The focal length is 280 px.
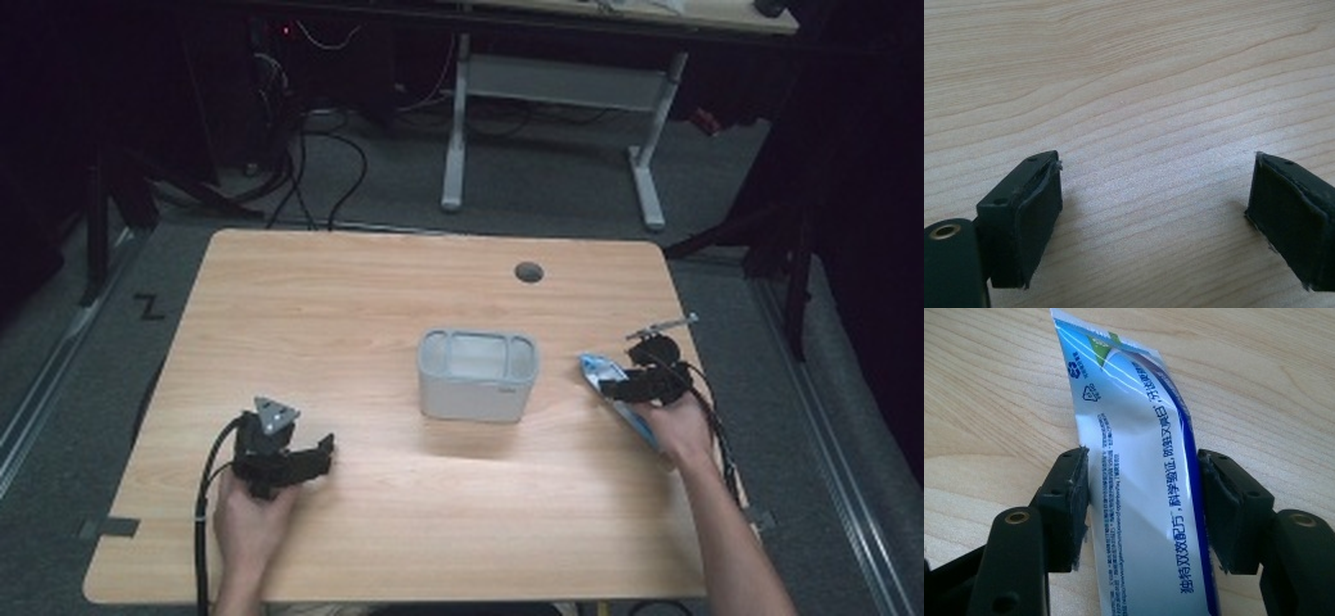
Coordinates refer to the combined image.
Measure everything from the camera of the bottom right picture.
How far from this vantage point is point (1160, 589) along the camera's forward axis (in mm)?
83

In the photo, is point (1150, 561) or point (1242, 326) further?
point (1242, 326)

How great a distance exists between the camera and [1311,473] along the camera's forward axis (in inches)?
4.97

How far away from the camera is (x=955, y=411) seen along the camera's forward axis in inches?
5.37

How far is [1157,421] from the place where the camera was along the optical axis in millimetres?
96

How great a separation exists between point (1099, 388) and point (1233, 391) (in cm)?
7.0

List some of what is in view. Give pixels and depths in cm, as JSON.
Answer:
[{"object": "tube", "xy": [1140, 467], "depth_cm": 9.6}]

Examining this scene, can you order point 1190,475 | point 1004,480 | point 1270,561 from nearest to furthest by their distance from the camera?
1. point 1270,561
2. point 1190,475
3. point 1004,480

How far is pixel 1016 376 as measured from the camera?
14.0 centimetres

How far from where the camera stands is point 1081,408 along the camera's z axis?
4.38 inches

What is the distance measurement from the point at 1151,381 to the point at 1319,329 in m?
0.11

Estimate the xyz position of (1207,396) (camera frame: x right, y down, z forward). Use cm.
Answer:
(3.7, -3.2, 13.6)

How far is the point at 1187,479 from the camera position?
0.288 feet

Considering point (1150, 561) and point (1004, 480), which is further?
point (1004, 480)

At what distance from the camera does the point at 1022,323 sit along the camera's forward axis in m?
0.15

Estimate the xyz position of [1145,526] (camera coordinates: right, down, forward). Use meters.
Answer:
(0.005, 0.021, 0.090)

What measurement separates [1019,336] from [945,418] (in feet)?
0.19

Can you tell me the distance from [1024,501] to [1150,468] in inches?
2.55
